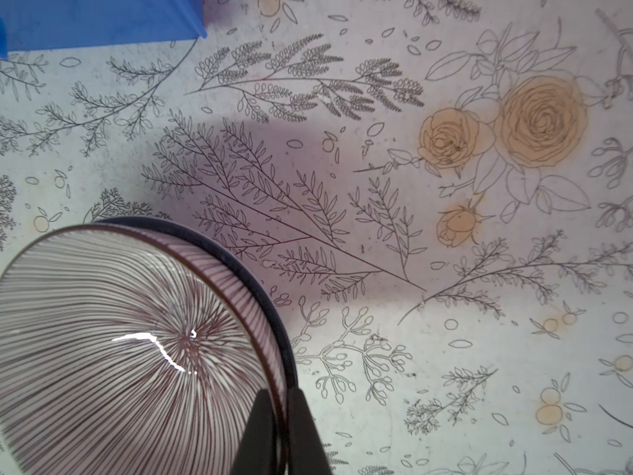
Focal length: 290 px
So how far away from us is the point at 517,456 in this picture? About 0.174 m from the camera.
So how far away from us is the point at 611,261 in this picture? About 0.161 m from the camera.
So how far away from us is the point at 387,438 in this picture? About 0.171 m from the camera.
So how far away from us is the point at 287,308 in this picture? About 0.159 m from the camera.
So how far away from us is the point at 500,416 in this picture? About 0.171 m from the camera.
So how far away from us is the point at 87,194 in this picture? About 0.148 m from the camera.
